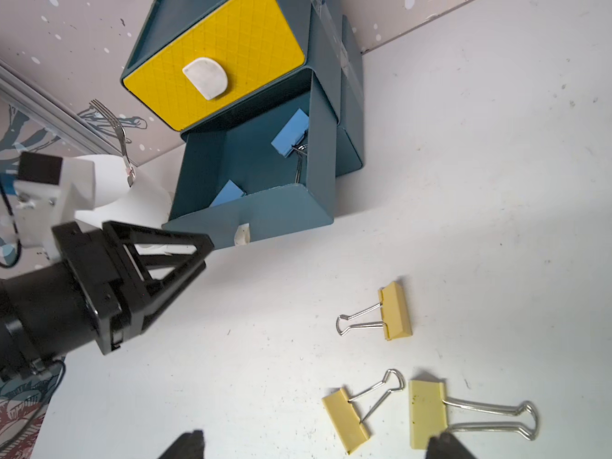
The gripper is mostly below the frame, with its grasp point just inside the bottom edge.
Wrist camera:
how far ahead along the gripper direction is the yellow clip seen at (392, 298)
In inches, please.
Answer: ~8.4in
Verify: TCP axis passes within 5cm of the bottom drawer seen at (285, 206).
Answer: yes
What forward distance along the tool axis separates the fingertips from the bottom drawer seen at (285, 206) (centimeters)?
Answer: ~22.1cm
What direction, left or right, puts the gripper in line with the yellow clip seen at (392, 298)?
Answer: right
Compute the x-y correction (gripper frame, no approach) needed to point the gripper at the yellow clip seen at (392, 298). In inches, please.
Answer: 3.2in right, 3.1in down
